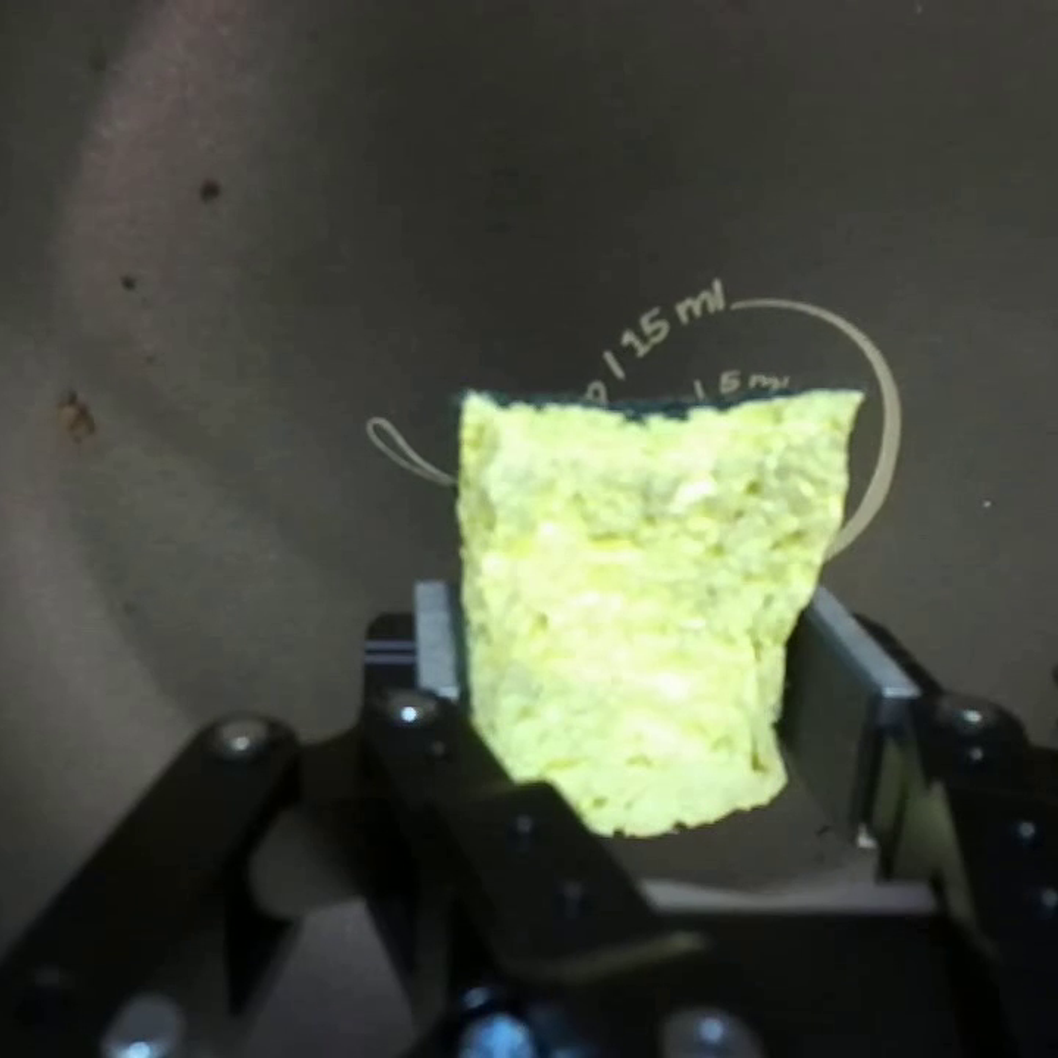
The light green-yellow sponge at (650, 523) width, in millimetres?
48

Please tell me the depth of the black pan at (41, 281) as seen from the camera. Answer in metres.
0.170

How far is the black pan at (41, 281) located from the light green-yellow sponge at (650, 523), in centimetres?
10.2

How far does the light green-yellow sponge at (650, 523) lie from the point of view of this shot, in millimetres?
146

